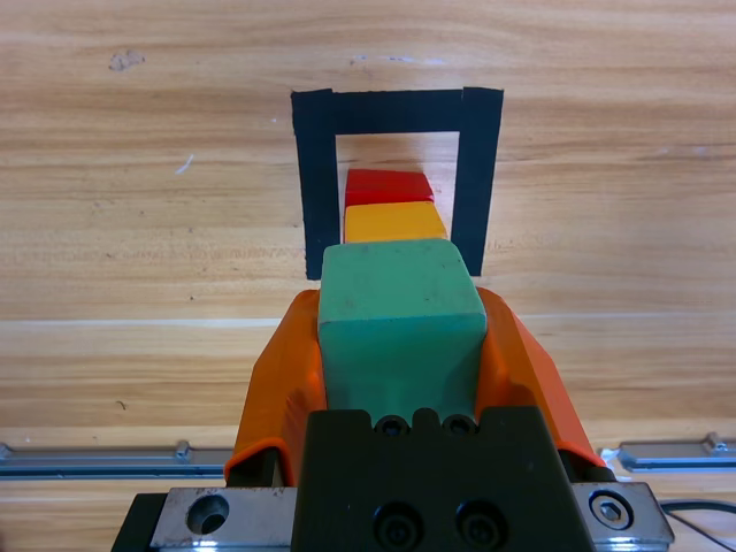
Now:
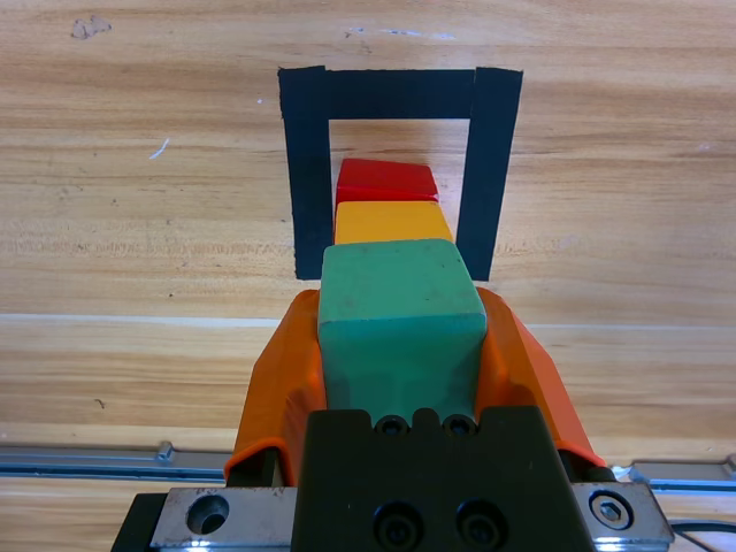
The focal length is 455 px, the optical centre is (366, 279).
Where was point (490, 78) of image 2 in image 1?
[475, 96]
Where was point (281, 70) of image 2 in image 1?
[293, 93]
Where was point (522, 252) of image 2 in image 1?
[510, 248]
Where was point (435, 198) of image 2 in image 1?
[431, 202]
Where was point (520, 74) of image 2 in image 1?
[501, 92]
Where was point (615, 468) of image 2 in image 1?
[605, 451]
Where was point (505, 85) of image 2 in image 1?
[488, 102]
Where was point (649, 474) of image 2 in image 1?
[636, 454]
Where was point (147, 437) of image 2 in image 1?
[166, 437]
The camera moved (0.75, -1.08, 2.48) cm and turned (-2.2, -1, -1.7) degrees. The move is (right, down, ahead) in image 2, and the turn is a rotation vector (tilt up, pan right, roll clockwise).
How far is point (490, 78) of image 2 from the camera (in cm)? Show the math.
Same point in image 1: (475, 96)
Lens distortion: small
With the camera's turn undone = (475, 96) rotated by (2.2, 1, 1.7) degrees = (491, 78)
Shift in x = 491 - 490 = 1 px, too small to triangulate
Estimated depth ≈ 19.0 cm
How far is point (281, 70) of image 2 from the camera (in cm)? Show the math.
Same point in image 1: (293, 93)
Lens distortion: small
With the camera's turn undone = (293, 93) rotated by (2.2, 1, 1.7) degrees = (306, 71)
Shift in x = 306 - 281 = 25 px
Pixels from centre = 306 - 366 = -60 px
Depth = (focal length · move right - pixels from centre · move ahead) / shift = (455 · 0.75 - (-60) · 2.48) / 25 = (341.25 - (-148.8)) / 25 = 490.05 / 25 = 19.6 cm
